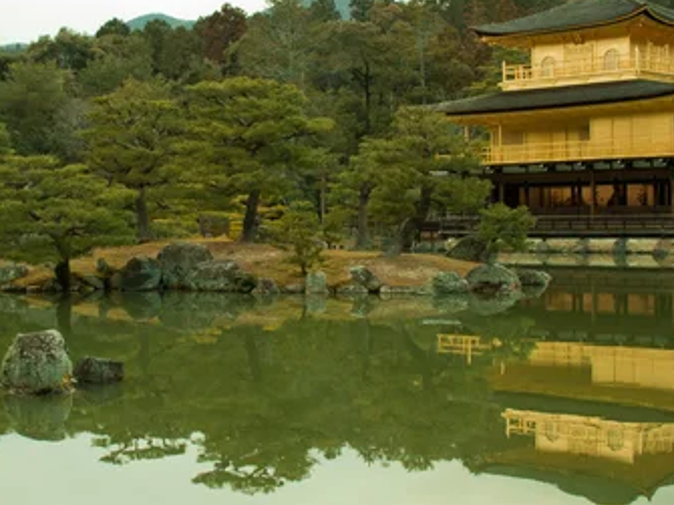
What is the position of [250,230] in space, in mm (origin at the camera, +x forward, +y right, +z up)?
(23292, -1913, 489)

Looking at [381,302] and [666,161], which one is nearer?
[381,302]

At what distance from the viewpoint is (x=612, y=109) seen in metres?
31.1

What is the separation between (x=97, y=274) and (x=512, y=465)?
1563 centimetres

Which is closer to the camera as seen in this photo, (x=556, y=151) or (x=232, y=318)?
(x=232, y=318)

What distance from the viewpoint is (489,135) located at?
37.1 meters

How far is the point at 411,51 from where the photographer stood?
43.0 metres

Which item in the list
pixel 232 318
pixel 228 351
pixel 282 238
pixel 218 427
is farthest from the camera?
pixel 282 238

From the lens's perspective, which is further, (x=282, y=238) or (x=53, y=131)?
(x=53, y=131)

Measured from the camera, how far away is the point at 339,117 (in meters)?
40.6

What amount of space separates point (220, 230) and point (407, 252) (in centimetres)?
915

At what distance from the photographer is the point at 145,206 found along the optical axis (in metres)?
25.2

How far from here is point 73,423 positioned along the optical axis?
9009mm

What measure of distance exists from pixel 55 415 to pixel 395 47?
35065mm

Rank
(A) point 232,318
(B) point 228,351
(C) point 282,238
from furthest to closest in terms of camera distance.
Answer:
(C) point 282,238 > (A) point 232,318 > (B) point 228,351

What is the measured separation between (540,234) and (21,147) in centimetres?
1730

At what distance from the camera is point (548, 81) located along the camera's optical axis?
112ft

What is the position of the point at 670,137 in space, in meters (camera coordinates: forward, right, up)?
(30.12, 9.34, 3.22)

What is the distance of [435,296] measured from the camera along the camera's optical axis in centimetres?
1990

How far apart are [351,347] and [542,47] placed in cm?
2355

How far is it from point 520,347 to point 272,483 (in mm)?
6581

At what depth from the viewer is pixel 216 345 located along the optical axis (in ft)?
44.6

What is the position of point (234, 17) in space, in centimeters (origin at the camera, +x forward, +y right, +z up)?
(6153, -600, 1376)
